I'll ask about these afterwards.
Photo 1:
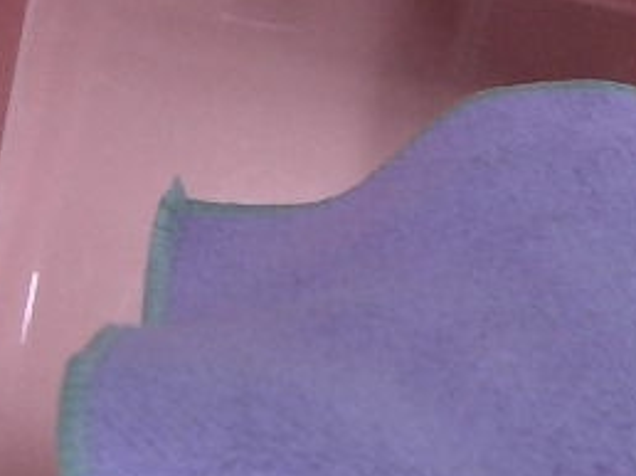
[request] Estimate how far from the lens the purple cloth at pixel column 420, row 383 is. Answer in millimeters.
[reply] From where the picture was taken, the purple cloth at pixel column 420, row 383 is about 202 mm away.
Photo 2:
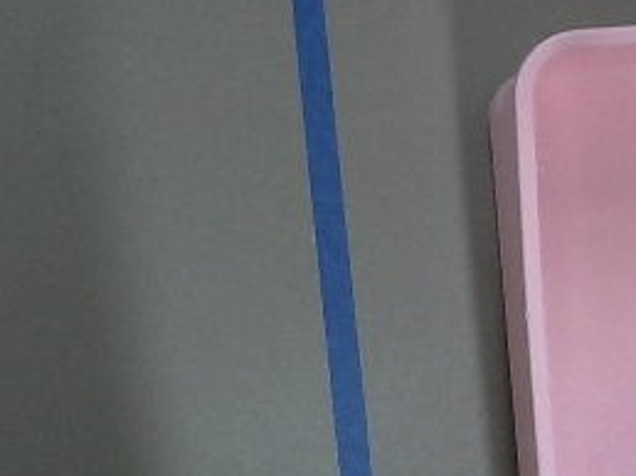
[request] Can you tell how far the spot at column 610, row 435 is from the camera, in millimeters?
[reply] From the viewpoint of this photo, the spot at column 610, row 435 is 372 mm away.
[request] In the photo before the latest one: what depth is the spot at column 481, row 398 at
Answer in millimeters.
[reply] The picture puts the spot at column 481, row 398 at a depth of 198 mm.
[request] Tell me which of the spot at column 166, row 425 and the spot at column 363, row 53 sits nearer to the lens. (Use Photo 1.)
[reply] Out of the spot at column 166, row 425 and the spot at column 363, row 53, closest to the camera is the spot at column 166, row 425.
